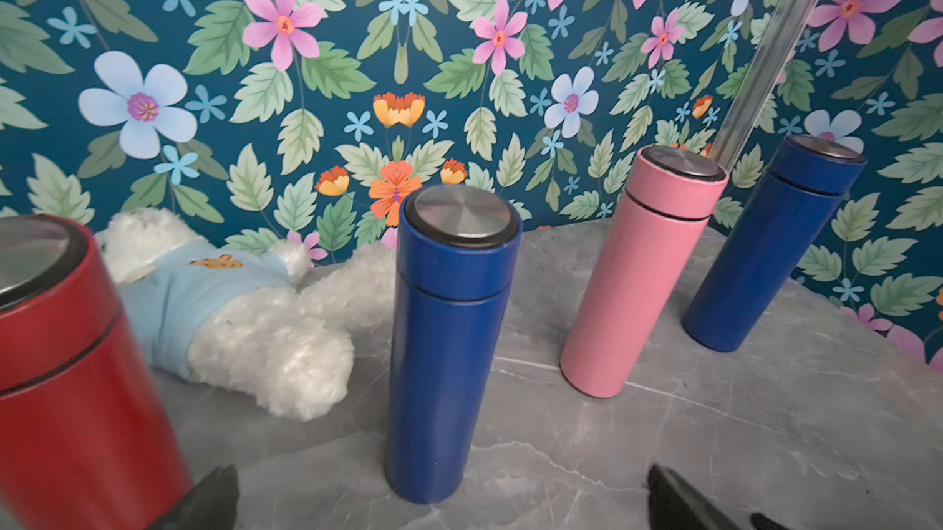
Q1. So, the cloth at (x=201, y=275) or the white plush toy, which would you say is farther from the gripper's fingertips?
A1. the cloth

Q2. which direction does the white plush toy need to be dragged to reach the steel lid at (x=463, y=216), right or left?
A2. right

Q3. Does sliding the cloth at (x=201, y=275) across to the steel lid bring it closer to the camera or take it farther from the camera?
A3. closer

